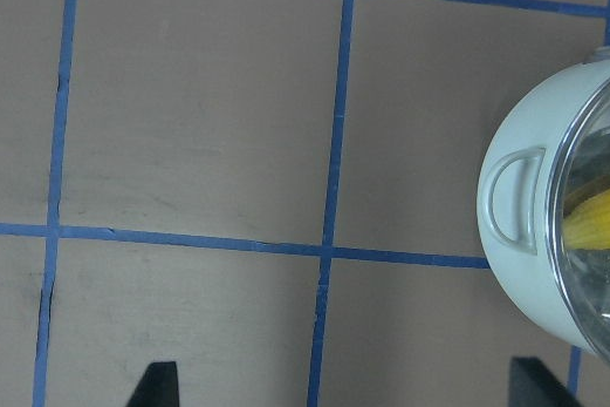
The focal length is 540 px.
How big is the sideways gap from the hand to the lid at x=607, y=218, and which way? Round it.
right: 22cm
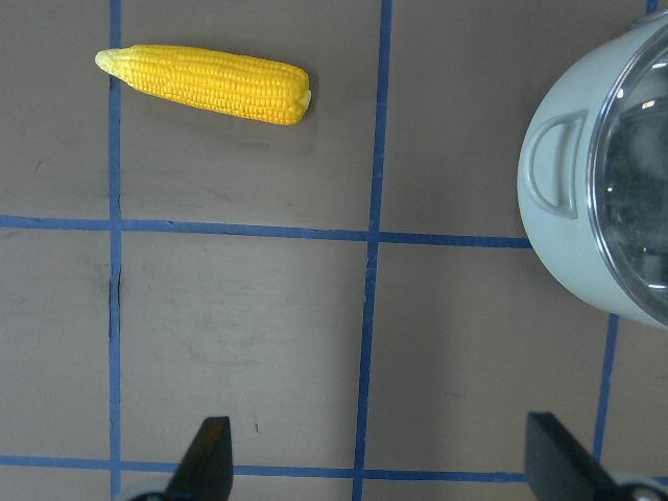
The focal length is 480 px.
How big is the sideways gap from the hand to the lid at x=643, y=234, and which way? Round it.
right: 25cm
